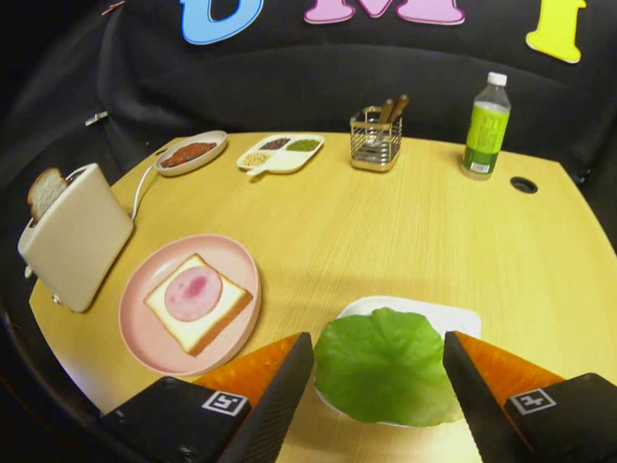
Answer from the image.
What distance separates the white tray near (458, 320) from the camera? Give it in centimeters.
21.2 cm
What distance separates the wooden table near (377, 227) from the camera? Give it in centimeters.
33.9 cm
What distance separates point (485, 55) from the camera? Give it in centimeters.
38.3 cm
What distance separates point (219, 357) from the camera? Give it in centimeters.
20.4 cm
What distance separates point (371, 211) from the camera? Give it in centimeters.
36.7 cm
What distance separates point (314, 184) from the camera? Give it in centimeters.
44.6 cm
